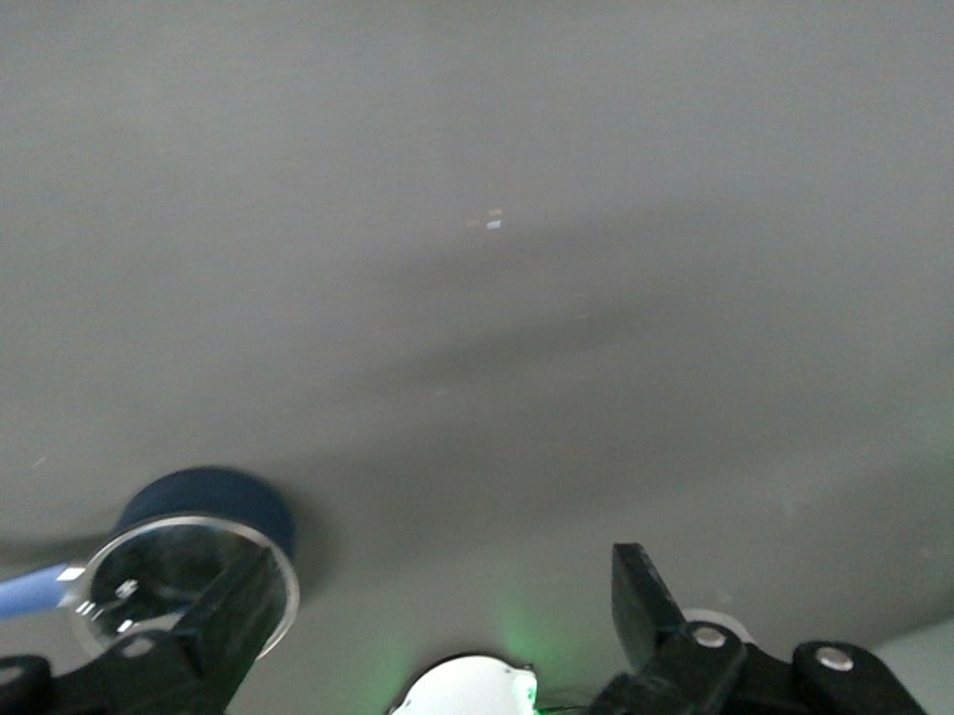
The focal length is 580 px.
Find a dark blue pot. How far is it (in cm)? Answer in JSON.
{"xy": [209, 504], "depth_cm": 49.1}
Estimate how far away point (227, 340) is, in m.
0.498
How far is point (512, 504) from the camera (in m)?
0.630
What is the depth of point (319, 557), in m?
0.598
